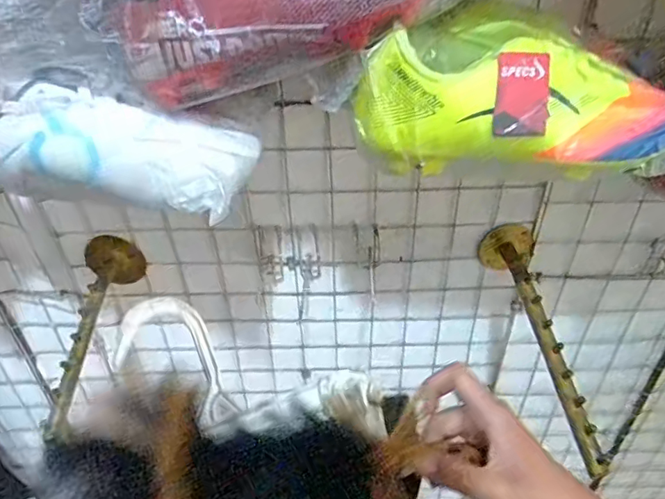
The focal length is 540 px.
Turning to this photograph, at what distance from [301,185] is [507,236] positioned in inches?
10.49

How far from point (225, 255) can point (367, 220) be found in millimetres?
187

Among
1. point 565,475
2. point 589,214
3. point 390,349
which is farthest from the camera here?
point 390,349

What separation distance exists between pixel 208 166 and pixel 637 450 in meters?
0.968

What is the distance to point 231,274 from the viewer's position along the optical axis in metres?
0.712

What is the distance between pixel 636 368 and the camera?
0.829m

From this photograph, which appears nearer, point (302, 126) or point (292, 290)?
point (302, 126)

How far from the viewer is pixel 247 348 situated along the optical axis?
0.786 m

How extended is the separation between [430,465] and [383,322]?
43.4 centimetres

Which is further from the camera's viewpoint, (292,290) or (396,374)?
(396,374)

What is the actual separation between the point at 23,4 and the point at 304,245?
1.269 feet

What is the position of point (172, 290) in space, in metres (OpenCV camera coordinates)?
(-0.214, 0.057, 0.722)

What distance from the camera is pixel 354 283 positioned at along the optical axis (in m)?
0.720

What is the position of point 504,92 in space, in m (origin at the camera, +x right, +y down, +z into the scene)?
(0.119, -0.107, 0.381)

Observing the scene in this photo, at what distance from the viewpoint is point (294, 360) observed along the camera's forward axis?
0.808 m

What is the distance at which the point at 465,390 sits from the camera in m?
0.362

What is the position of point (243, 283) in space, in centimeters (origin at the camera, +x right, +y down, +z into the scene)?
(-11.9, 4.7, 71.9)

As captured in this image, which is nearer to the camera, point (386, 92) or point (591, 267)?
point (386, 92)

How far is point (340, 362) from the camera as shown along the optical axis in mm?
805

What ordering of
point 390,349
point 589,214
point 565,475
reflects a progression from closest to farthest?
point 565,475, point 589,214, point 390,349

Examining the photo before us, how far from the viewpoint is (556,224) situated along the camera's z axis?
0.665 metres

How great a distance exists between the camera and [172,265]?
0.707 meters

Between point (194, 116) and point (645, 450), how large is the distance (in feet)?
3.256
